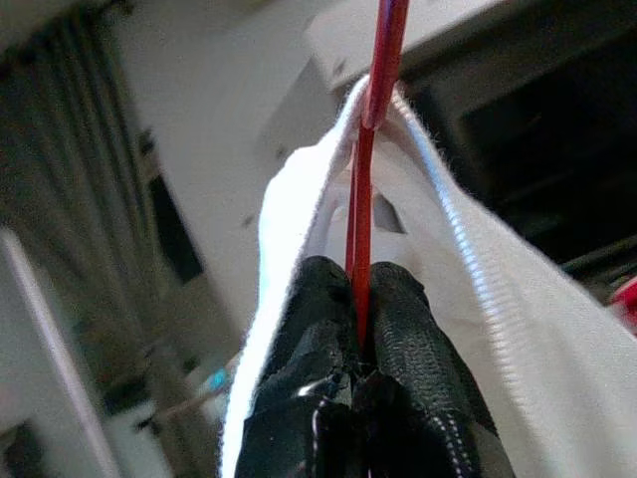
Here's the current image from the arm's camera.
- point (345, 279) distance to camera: 8.2 centimeters
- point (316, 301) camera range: 7.2 centimeters
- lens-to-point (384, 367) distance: 6.8 centimeters
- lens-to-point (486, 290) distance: 9.1 centimeters
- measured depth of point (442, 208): 10.1 centimeters
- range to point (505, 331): 9.0 centimeters
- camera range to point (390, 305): 7.3 centimeters
